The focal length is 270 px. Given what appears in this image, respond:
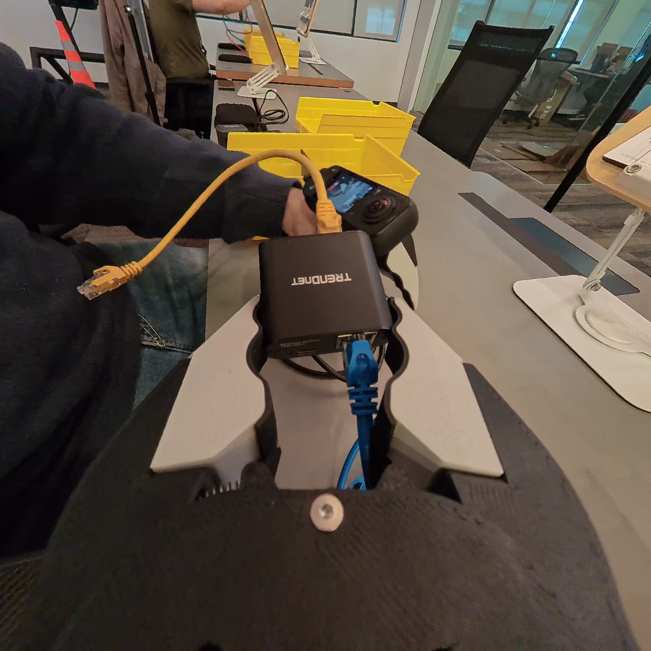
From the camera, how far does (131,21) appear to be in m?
1.253

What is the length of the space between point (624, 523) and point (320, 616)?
340mm

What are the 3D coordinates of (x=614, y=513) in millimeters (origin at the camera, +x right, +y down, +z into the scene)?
(247, 161, 234)

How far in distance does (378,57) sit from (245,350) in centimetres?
575.9

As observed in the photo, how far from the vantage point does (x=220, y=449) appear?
0.209 feet

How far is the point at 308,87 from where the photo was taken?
149.0cm

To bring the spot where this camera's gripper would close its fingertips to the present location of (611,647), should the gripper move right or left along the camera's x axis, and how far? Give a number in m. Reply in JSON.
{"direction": "right", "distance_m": 0.040}

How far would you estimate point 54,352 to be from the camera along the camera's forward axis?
20.9cm

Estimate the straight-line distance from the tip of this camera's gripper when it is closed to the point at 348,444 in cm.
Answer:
16.0

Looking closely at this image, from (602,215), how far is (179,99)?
3483 mm

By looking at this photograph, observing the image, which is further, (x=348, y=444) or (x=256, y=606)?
(x=348, y=444)

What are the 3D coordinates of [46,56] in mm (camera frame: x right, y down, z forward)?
(-2553, -2466, 2500)

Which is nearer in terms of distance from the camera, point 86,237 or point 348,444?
point 348,444

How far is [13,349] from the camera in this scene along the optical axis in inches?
7.09

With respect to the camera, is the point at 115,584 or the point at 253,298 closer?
the point at 115,584

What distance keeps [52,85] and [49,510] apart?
36.2 cm

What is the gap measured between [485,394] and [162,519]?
0.273ft

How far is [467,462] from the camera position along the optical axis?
0.203 ft

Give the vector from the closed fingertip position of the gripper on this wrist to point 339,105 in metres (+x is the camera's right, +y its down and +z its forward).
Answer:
(0.045, -0.680, 0.709)

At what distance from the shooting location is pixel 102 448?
0.232 metres

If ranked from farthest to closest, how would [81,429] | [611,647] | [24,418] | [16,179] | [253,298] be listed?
[16,179]
[81,429]
[24,418]
[253,298]
[611,647]

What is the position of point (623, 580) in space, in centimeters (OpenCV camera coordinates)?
(22.3, 19.0, 20.4)

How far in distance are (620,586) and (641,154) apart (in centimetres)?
43.0

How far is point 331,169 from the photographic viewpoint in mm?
242

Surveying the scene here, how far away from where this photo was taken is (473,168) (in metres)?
2.923

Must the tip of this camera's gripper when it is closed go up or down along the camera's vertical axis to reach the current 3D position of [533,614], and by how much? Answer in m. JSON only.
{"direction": "down", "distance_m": 0.056}

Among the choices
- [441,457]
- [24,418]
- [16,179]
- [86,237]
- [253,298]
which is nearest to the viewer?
[441,457]
